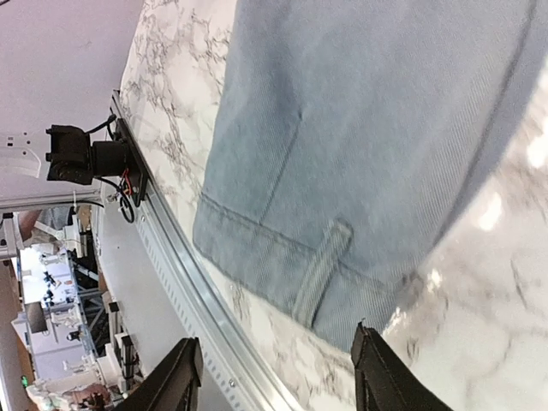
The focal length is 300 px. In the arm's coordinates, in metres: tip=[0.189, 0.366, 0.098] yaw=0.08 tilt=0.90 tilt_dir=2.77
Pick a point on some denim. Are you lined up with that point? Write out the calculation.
Denim: pixel (368, 116)
Where the gripper would land, going straight down: (352, 306)
Offset right in the picture: about -0.008 m (measured in the arm's xy plane; from this camera angle, the point appears right of the landing spot)
Offset up in the picture: about 0.090 m
Picture right, in the arm's axes = (cos(yaw), sin(yaw)) = (cos(0.08), sin(0.08)) = (0.997, 0.080)
Picture up, in the arm's axes = (-sin(yaw), cos(yaw)) = (-0.080, 0.997)
Move = offset right * picture right + offset up * picture up = -0.008 * (0.997, 0.080) + 0.090 * (-0.080, 0.997) = (-0.015, 0.089) m
New position = tip + move = (0.189, 0.366) + (-0.015, 0.089) = (0.174, 0.455) m
Distance to move = sqrt((-0.015)^2 + 0.089^2) = 0.090 m
Lined up (within 0.02 m)? 0.090 >= 0.02, so no
